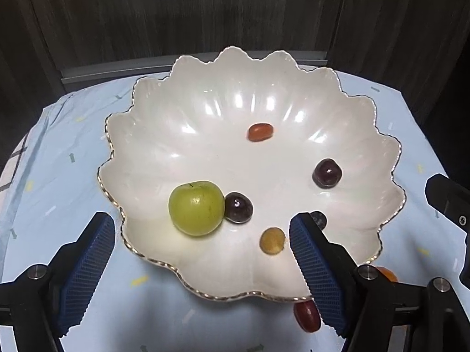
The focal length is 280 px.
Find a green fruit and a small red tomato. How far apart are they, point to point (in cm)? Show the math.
Green fruit: at (196, 206), depth ≈ 22.0 cm
Small red tomato: at (305, 311), depth ≈ 18.8 cm
Offset in the image plane ≈ 12.5 cm
Depth offset = 22.0 - 18.8 = 3.2 cm
Total distance = √(offset in the image plane² + depth offset²) = √(12.5² + 3.2²) = 12.9 cm
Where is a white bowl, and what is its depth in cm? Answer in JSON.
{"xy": [183, 130], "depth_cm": 31.7}
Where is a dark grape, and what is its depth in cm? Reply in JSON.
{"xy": [239, 208], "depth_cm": 24.0}
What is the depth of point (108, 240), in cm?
10.3
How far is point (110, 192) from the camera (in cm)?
21.2
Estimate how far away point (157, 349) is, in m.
0.182
